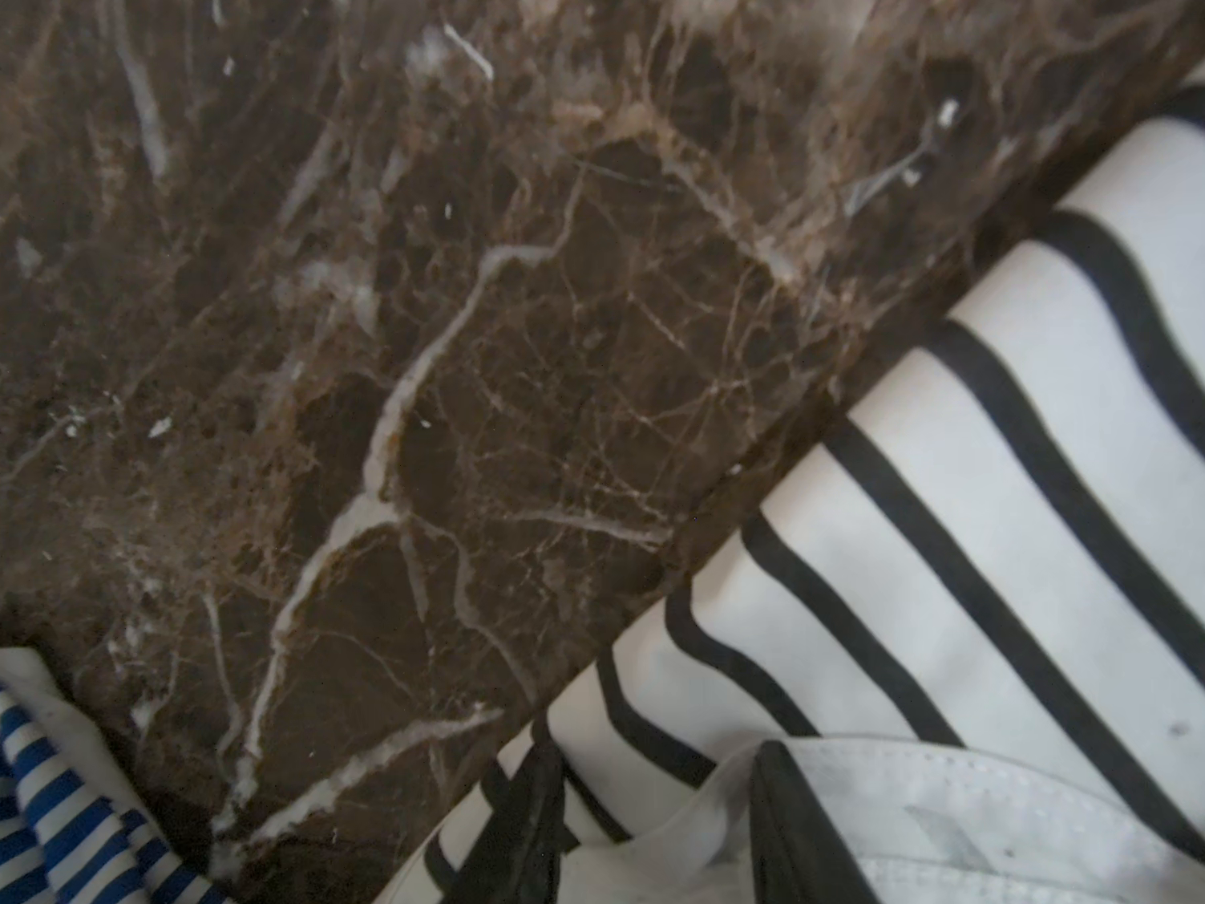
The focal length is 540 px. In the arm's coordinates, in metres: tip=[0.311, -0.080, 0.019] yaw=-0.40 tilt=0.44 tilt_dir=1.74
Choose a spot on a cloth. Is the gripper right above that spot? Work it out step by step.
Cloth: pixel (1088, 565)
Where the gripper would land: (656, 770)
Offset right in the picture ≈ 0.063 m
Offset up in the picture ≈ 0.039 m
Picture right, in the arm's axes = (cos(yaw), sin(yaw)) = (cos(-0.40), sin(-0.40)) = (0.921, -0.389)
Picture up, in the arm's axes = (-sin(yaw), cos(yaw)) = (0.389, 0.921)
Move = offset right * picture right + offset up * picture up = 0.063 * (0.921, -0.389) + 0.039 * (0.389, 0.921) = (0.073, 0.011) m
New position = tip + move = (0.311, -0.080) + (0.073, 0.011) = (0.384, -0.069) m
Distance to move = sqrt(0.073^2 + 0.011^2) = 0.074 m
Lined up (within 0.02 m)? 0.074 >= 0.02, so no
